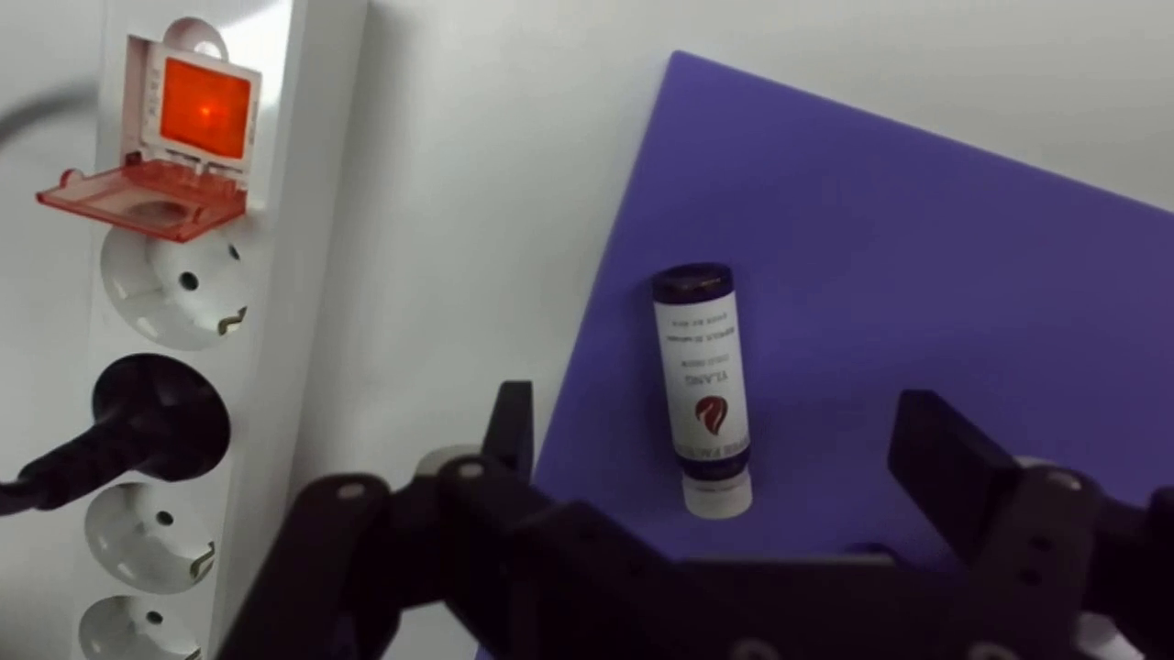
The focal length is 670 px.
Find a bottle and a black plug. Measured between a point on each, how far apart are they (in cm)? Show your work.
Bottle: pixel (705, 376), depth ≈ 19.6 cm
Black plug: pixel (160, 416), depth ≈ 18.2 cm
Difference in the image plane ≈ 15.0 cm
Depth difference = 19.6 − 18.2 = 1.4 cm
Straight-line distance = √(difference in the image plane² + depth difference²) = √(15.0² + 1.4²) = 15.1 cm
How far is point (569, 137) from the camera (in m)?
0.201
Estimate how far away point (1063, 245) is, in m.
0.202
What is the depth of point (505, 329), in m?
0.220
